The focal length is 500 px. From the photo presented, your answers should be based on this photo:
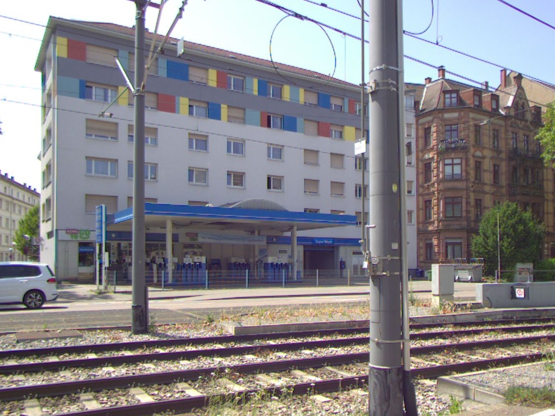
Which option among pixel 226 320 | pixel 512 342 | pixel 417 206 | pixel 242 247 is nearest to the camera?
pixel 512 342

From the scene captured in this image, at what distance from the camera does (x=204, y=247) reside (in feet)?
142

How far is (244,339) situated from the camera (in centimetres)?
1053

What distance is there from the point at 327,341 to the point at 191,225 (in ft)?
110

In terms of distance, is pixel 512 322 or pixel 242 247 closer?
pixel 512 322

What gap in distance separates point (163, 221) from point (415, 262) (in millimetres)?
24442

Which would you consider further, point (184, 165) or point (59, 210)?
point (184, 165)

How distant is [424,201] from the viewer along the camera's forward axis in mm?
49376

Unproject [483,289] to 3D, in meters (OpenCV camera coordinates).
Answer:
(7.39, 2.80, 17.74)

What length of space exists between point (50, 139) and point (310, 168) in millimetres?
23286

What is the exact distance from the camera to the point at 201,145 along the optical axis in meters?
44.2

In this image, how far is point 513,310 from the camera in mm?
17221

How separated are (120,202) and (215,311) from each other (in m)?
28.6

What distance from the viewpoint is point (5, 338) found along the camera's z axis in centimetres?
982

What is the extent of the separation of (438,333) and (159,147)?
34.0 metres

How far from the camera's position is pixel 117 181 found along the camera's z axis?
1568 inches

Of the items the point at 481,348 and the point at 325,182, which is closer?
the point at 481,348

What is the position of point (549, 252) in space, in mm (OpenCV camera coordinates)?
(24313, 3814, 44455)

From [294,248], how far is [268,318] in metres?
36.0

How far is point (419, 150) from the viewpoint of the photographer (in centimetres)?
5000

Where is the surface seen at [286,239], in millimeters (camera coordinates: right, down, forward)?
(829, 2927, 47628)

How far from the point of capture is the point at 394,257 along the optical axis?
15.2 ft

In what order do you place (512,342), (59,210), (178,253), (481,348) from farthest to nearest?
(178,253) → (59,210) → (512,342) → (481,348)
